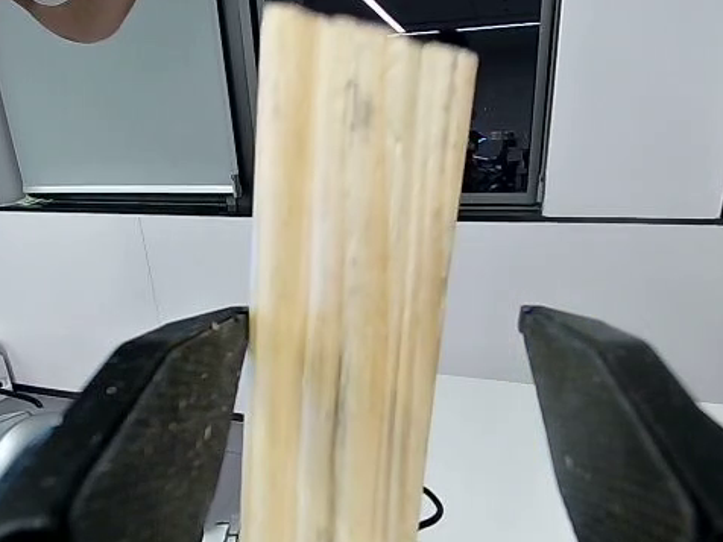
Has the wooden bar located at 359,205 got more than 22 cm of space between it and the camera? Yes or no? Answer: No.
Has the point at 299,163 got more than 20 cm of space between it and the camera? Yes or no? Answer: No.
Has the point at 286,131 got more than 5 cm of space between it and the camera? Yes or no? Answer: Yes.
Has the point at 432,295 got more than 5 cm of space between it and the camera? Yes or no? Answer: Yes.
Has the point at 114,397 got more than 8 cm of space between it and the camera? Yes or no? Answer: No.
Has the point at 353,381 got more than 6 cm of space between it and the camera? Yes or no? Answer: Yes.
